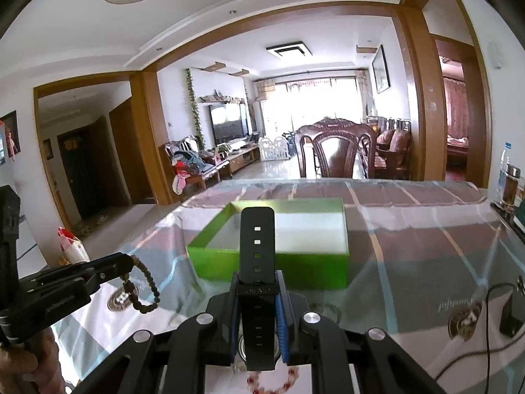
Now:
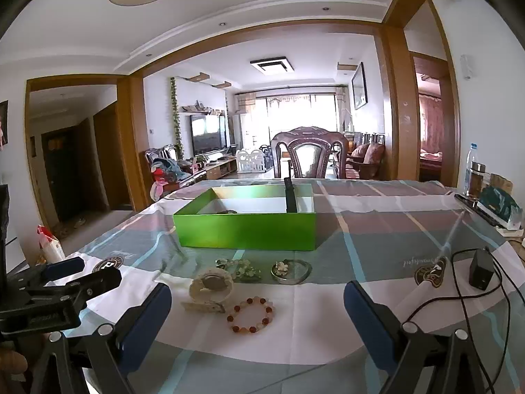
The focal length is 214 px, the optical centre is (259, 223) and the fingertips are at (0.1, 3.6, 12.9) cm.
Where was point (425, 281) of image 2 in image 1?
[458, 336]
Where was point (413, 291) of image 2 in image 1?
[446, 348]
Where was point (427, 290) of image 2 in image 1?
[459, 347]
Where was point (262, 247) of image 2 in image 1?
[287, 283]
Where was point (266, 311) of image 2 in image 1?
[289, 374]
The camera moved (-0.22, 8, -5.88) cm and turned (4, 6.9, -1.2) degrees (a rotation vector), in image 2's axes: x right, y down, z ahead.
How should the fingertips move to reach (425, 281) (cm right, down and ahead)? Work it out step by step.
Same point in image 1: (458, 336)
Lens distortion: too large to triangulate
Depth ≈ 23.0 cm
Right of the camera ≈ 23.9 cm
Down from the camera ≈ 8.3 cm
From the fingertips = (right, down, depth) − fingertips = (23.9, 8.3, 23.0) − (0.1, 3.6, 12.9) = (23.8, 4.7, 10.1) cm
Is that point where the fingertips would close? no
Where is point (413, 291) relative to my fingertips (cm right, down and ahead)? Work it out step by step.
Same point in image 1: (446, 348)
Lens distortion: too large to triangulate
Depth ≈ 23.1 cm
Right of the camera ≈ 21.7 cm
Down from the camera ≈ 9.6 cm
From the fingertips = (right, down, depth) − fingertips = (21.7, 9.6, 23.1) − (0.1, 3.6, 12.9) = (21.6, 6.0, 10.2) cm
Is that point where the fingertips would close? no
